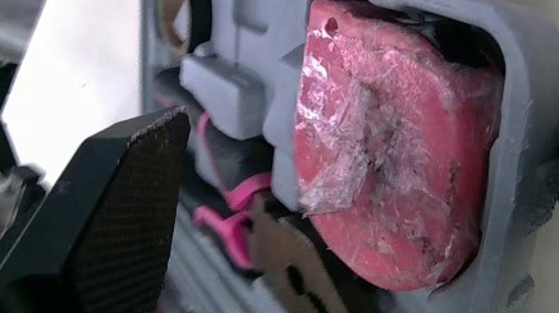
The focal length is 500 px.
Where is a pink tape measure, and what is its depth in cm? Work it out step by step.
Position in the image: (388, 143)
Opposite edges: (372, 282), (412, 19)
Span in pixels = √((412 − 372)² + (282 − 19)²) = 266 px
True span ≈ 5.4 cm
Distance = focal length × true span / span in pixels = 500 × 5.4 / 266 = 10.2 cm
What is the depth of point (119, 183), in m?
0.07
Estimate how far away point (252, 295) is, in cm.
17.2
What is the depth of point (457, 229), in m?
0.09
